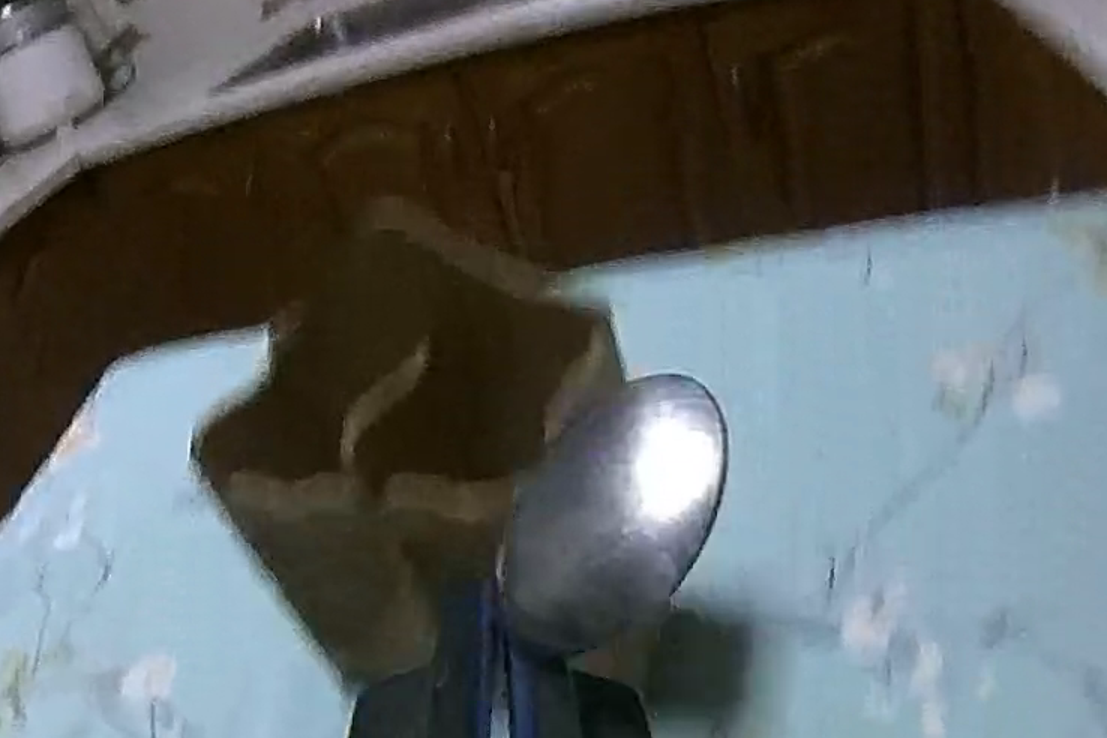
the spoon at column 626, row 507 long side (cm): 3.5
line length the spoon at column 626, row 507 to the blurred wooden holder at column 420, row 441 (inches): 9.1
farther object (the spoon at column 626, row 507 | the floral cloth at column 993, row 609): floral cloth
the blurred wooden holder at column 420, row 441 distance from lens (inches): 12.8
